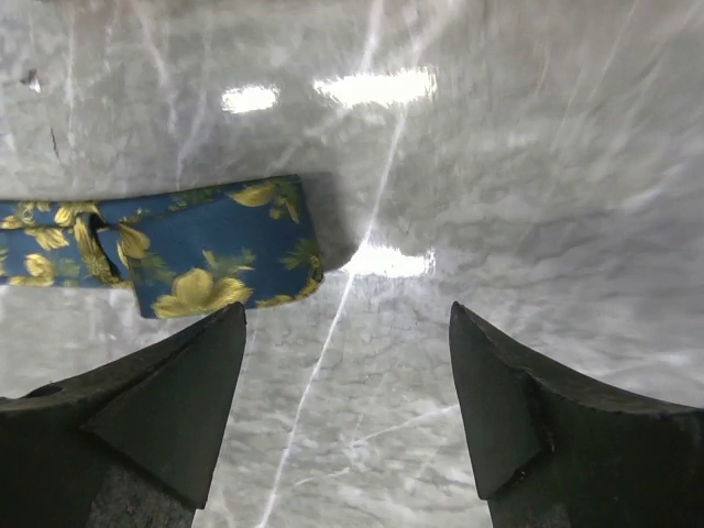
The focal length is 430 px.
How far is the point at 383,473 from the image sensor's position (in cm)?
24.3

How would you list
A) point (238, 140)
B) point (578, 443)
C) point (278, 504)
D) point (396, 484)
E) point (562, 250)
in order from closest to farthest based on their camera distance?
1. point (578, 443)
2. point (562, 250)
3. point (238, 140)
4. point (396, 484)
5. point (278, 504)

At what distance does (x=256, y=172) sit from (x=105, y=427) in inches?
6.16

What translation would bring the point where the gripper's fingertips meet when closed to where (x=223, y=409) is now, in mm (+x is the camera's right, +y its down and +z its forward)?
(-35, 25, -23)

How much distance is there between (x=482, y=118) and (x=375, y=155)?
0.151ft

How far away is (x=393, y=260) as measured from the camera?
19.9 cm

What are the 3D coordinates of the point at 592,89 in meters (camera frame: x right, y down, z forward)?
(0.082, -0.061, 0.151)

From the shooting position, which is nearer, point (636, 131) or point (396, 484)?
point (636, 131)

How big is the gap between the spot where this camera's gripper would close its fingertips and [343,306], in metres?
0.07

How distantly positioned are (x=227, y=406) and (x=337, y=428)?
12.7cm

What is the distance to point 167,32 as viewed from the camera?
202 mm

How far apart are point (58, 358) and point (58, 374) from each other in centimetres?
1.7

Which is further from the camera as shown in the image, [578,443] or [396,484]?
[396,484]

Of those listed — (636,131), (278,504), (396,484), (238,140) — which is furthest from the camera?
(278,504)

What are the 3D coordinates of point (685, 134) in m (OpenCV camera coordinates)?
(0.111, -0.043, 0.146)

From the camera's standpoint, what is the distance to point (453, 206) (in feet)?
0.59

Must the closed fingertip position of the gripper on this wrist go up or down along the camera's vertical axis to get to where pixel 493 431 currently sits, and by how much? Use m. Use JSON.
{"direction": "down", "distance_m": 0.020}

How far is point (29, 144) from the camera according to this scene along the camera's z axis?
10.18 inches

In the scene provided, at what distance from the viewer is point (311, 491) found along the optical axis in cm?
26.9

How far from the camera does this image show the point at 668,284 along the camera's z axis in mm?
162

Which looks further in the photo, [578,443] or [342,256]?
[342,256]

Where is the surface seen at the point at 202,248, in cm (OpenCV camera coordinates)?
(-6.3, -0.6, 17.4)

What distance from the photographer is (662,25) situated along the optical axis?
5.48 inches

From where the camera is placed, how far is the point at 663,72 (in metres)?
0.14

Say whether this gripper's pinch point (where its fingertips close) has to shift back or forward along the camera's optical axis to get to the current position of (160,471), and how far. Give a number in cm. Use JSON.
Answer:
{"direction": "back", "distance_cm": 6.1}

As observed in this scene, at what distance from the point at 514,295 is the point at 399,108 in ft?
0.30

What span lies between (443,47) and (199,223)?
0.382ft
